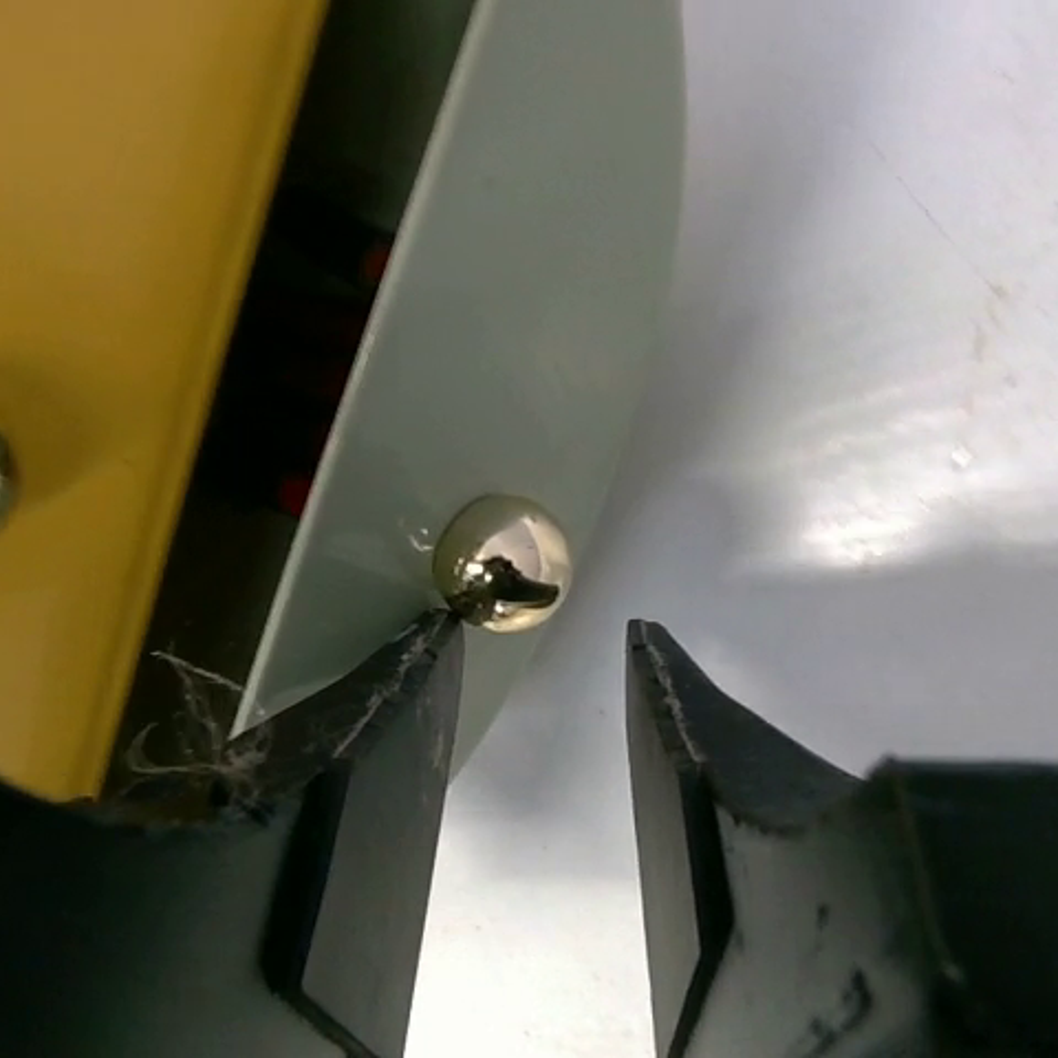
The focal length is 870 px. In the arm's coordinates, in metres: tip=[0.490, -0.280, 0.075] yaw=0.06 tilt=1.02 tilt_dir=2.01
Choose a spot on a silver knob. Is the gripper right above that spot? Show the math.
Silver knob: pixel (503, 560)
Where the gripper would land: (537, 634)
Error right in the picture ≈ 0.006 m (as if seen from straight overhead; perspective puts the point's pixel left of the landing spot)
Error up in the picture ≈ 0.013 m
Picture right, in the arm's axes = (cos(yaw), sin(yaw)) = (cos(0.06), sin(0.06)) = (0.998, 0.060)
Picture up, in the arm's axes = (-sin(yaw), cos(yaw)) = (-0.060, 0.998)
Move = error right * picture right + error up * picture up = 0.006 * (0.998, 0.060) + 0.013 * (-0.060, 0.998) = (0.005, 0.013) m
New position = tip + move = (0.490, -0.280) + (0.005, 0.013) = (0.495, -0.267) m
Distance to move = sqrt(0.005^2 + 0.013^2) = 0.014 m
Lined up (within 0.02 m)? 0.014 < 0.02, so yes
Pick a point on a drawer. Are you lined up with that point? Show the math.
Drawer: pixel (508, 309)
Where the gripper would land: (537, 634)
Error right in the picture ≈ 0.014 m (as if seen from straight overhead; perspective puts the point's pixel left of the landing spot)
Error up in the picture ≈ 0.046 m
Picture right, in the arm's axes = (cos(yaw), sin(yaw)) = (cos(0.06), sin(0.06)) = (0.998, 0.060)
Picture up, in the arm's axes = (-sin(yaw), cos(yaw)) = (-0.060, 0.998)
Move = error right * picture right + error up * picture up = 0.014 * (0.998, 0.060) + 0.046 * (-0.060, 0.998) = (0.011, 0.047) m
New position = tip + move = (0.490, -0.280) + (0.011, 0.047) = (0.501, -0.233) m
Distance to move = sqrt(0.011^2 + 0.047^2) = 0.048 m
Lined up (within 0.02 m)? 0.048 >= 0.02, so no
